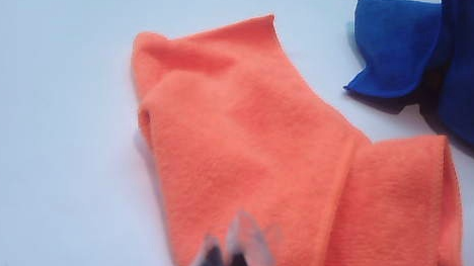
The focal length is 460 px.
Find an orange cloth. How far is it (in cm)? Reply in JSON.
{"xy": [243, 138], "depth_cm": 27.6}
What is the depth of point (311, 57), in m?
0.394
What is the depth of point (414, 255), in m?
0.207
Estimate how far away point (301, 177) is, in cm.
23.4
